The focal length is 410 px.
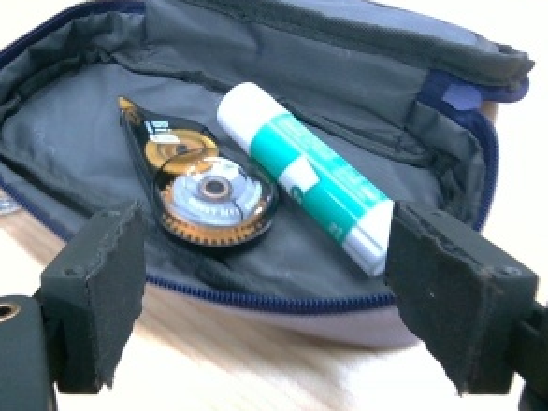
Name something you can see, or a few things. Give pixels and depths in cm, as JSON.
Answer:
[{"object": "glue stick", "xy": [309, 170], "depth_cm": 15.7}, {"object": "roller", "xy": [208, 191], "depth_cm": 15.5}]

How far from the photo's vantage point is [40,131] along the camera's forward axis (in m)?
0.18

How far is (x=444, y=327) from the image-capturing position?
0.08m

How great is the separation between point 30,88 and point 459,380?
8.68 inches

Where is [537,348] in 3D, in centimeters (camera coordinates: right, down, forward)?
(4.1, 2.2, 6.8)

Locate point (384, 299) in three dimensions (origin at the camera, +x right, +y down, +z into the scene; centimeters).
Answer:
(2.5, 2.2, 9.7)

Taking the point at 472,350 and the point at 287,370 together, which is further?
the point at 287,370

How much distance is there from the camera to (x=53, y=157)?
0.17 metres

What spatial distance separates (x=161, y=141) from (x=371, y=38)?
0.10 meters

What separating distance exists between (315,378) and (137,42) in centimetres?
19.6

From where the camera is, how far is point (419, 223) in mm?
89

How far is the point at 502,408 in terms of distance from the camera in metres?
0.13

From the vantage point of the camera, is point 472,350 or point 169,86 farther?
point 169,86

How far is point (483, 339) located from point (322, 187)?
0.290ft

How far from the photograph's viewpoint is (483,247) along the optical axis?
0.257 ft

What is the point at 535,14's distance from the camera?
0.881 ft

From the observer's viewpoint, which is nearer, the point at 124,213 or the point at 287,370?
the point at 124,213

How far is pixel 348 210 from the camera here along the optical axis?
0.15m
